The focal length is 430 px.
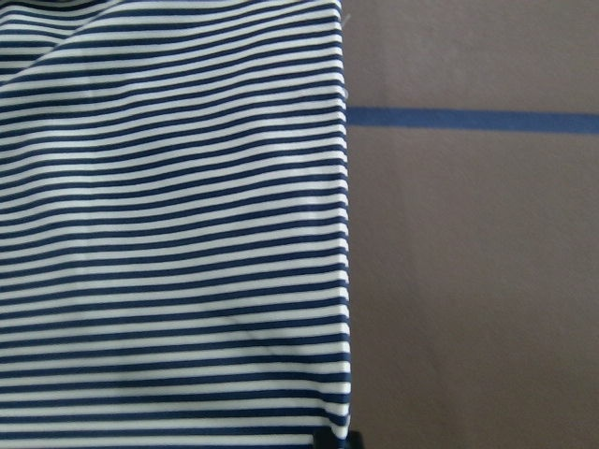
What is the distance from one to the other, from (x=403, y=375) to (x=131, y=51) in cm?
21.1

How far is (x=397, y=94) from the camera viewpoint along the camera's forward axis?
0.739 ft

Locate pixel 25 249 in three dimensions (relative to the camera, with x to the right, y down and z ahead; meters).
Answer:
(-0.129, 0.012, 0.203)

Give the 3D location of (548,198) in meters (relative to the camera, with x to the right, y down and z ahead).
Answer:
(0.120, -0.012, 0.210)

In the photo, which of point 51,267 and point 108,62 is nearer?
point 51,267

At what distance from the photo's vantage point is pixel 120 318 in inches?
7.46

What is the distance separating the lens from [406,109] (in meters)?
0.223

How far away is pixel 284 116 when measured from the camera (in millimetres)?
208

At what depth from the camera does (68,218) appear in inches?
8.03

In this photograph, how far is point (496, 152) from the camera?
8.50 inches

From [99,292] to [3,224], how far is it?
6.4cm

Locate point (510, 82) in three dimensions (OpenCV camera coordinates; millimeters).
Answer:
(108, -72, 222)

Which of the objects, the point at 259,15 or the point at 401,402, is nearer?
the point at 401,402

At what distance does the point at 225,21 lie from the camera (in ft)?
0.752

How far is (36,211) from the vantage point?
8.14 inches

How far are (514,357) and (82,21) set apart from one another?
0.908 feet

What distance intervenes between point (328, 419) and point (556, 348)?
4.39 inches

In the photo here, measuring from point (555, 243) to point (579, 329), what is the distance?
4.1 centimetres

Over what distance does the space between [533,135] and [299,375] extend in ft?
0.534

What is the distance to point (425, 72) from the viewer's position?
0.743ft
